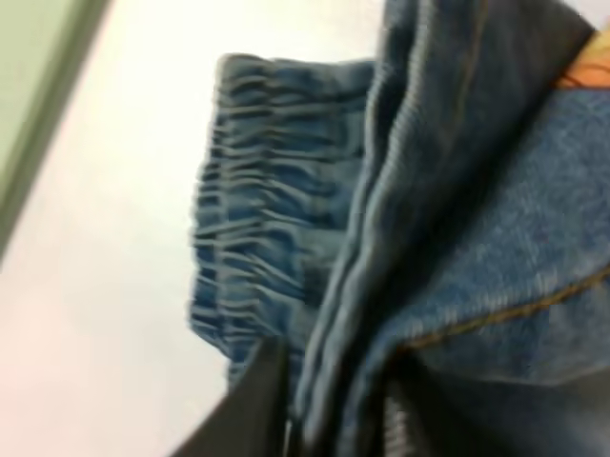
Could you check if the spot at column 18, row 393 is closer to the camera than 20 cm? no
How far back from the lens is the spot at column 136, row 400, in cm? 27.0
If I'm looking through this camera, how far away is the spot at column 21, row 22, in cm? 31.3
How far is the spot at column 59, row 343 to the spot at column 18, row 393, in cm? 3.4
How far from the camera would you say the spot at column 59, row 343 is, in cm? 28.5
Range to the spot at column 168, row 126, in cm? 28.0
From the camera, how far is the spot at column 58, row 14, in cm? 30.6
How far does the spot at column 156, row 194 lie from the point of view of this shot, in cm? 27.8
